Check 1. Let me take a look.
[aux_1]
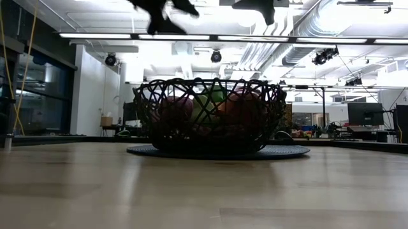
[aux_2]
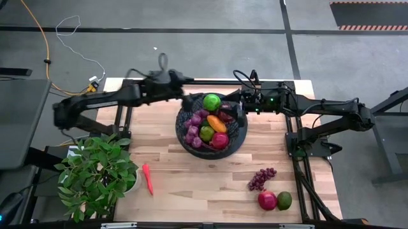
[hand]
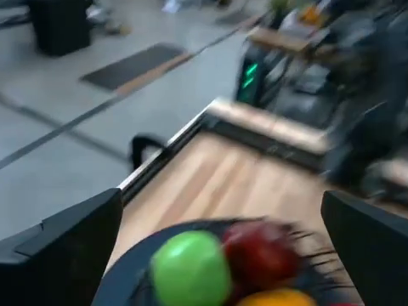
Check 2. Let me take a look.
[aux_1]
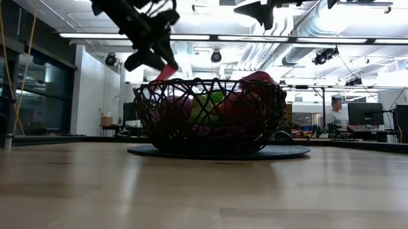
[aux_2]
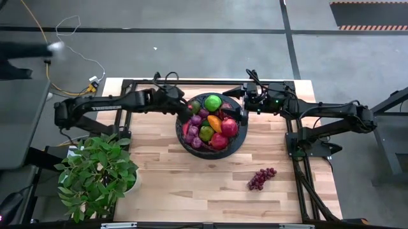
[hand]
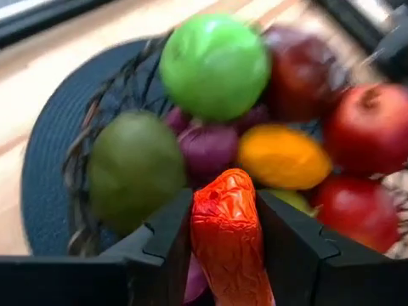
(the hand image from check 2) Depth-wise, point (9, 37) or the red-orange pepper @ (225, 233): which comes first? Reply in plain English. I'd say the red-orange pepper @ (225, 233).
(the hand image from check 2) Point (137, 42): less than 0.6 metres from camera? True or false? true
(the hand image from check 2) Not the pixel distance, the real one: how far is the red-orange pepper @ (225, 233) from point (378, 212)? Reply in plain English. Straight line: 0.151 metres.
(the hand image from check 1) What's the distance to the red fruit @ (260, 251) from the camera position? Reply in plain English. I'd say 0.289 metres.
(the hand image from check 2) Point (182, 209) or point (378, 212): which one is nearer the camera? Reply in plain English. Point (182, 209), it seems.
